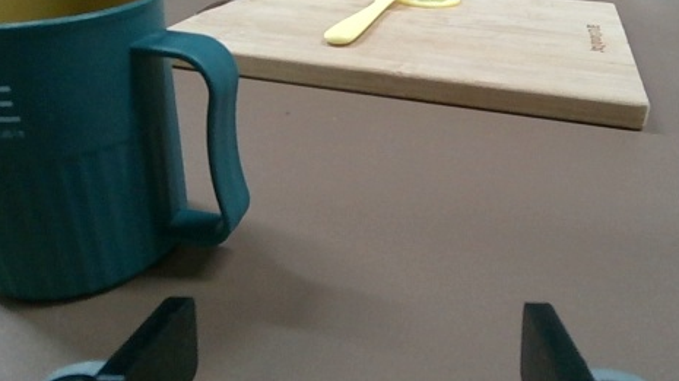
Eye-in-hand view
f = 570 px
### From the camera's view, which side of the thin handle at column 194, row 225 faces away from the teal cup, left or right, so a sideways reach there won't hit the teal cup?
right

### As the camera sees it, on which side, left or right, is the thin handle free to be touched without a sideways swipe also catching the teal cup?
right

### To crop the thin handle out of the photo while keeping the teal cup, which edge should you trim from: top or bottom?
bottom

